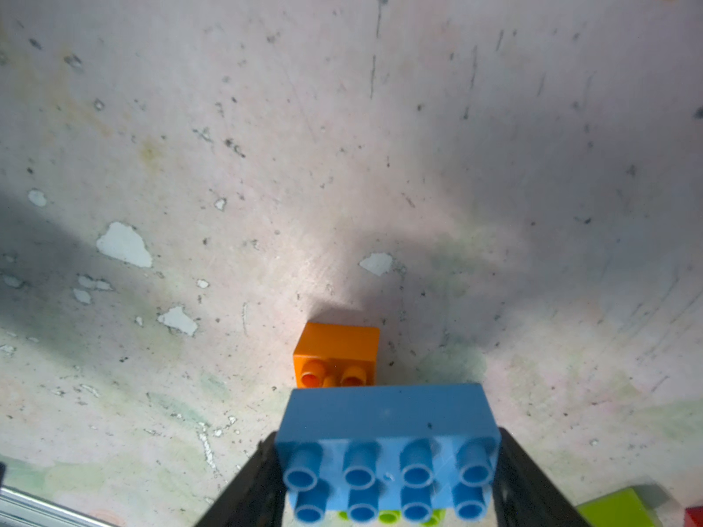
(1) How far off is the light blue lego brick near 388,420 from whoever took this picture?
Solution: Approximately 8.1 centimetres.
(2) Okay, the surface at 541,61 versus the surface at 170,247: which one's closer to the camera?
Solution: The surface at 541,61.
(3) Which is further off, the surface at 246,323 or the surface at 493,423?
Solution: The surface at 246,323.
